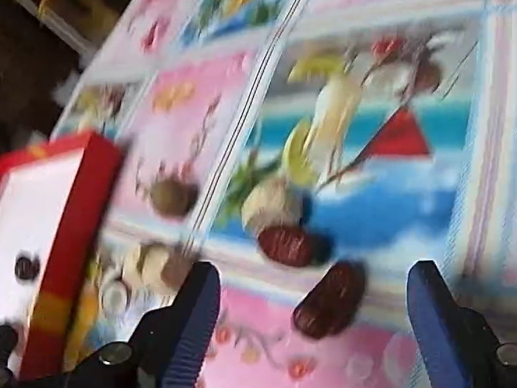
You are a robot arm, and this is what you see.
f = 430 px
Longest visible extent of the dark brown wrinkled fruit @ column 333, row 304?
=> Best guess, 0.033 meters.
